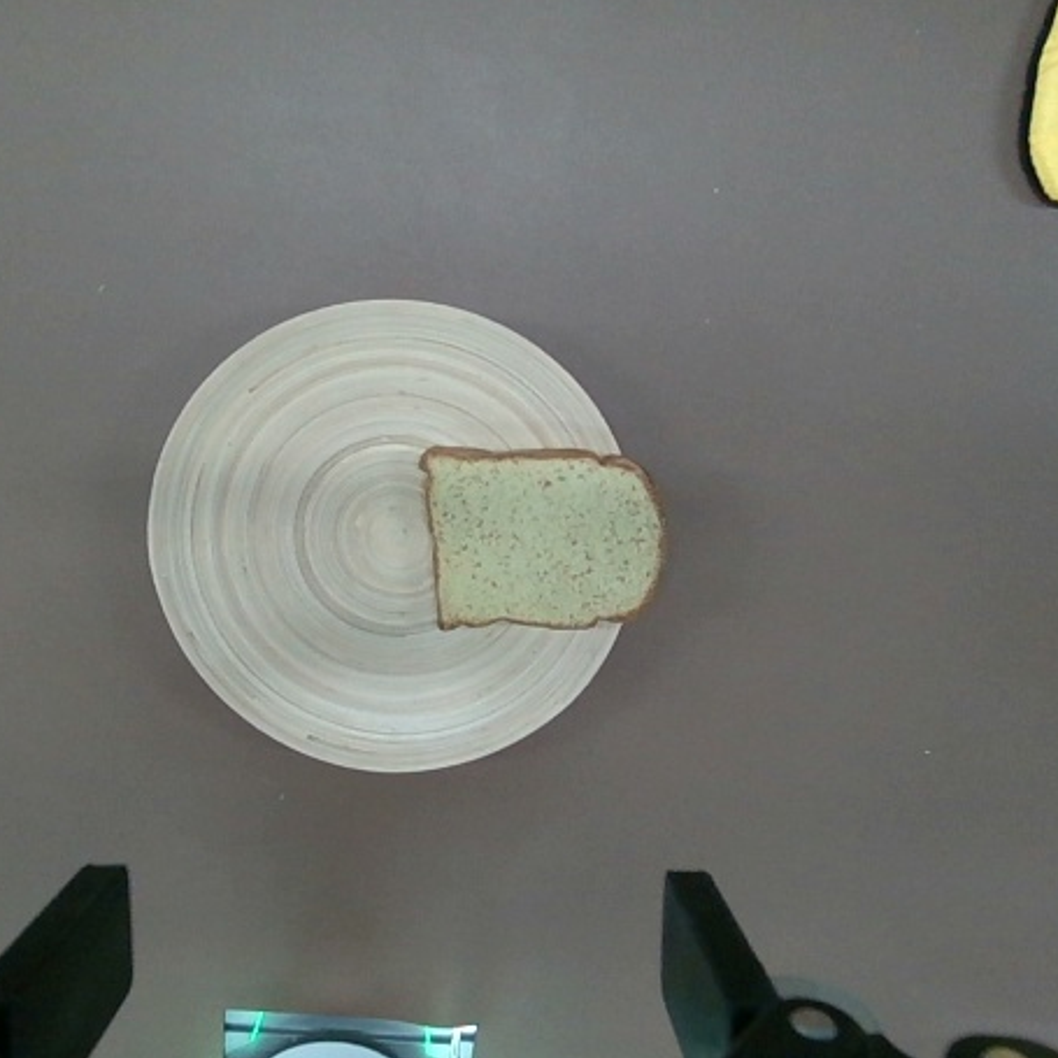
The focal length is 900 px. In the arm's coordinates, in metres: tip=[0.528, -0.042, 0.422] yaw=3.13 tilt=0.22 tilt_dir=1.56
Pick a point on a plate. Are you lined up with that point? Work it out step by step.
Plate: pixel (289, 531)
Where the gripper would land: (439, 444)
Error right in the picture ≈ -0.096 m
Error up in the picture ≈ -0.054 m
Picture right, in the arm's axes = (cos(yaw), sin(yaw)) = (cos(3.13), sin(3.13)) = (-1.000, 0.012)
Picture up, in the arm's axes = (-sin(yaw), cos(yaw)) = (-0.012, -1.000)
Move = error right * picture right + error up * picture up = -0.096 * (-1.000, 0.012) + (-0.054) * (-0.012, -1.000) = (0.097, 0.053) m
New position = tip + move = (0.528, -0.042) + (0.097, 0.053) = (0.625, 0.011) m
Length of the move = sqrt(0.097^2 + 0.053^2) = 0.111 m
Lined up (within 0.02 m)? 0.111 >= 0.02, so no
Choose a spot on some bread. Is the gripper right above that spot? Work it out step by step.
Bread: pixel (547, 538)
Where the gripper would land: (439, 444)
Error right in the picture ≈ 0.065 m
Error up in the picture ≈ -0.051 m
Picture right, in the arm's axes = (cos(yaw), sin(yaw)) = (cos(3.13), sin(3.13)) = (-1.000, 0.012)
Picture up, in the arm's axes = (-sin(yaw), cos(yaw)) = (-0.012, -1.000)
Move = error right * picture right + error up * picture up = 0.065 * (-1.000, 0.012) + (-0.051) * (-0.012, -1.000) = (-0.064, 0.052) m
New position = tip + move = (0.528, -0.042) + (-0.064, 0.052) = (0.464, 0.010) m
Length of the move = sqrt((-0.064)^2 + 0.052^2) = 0.082 m
Lined up (within 0.02 m)? 0.082 >= 0.02, so no
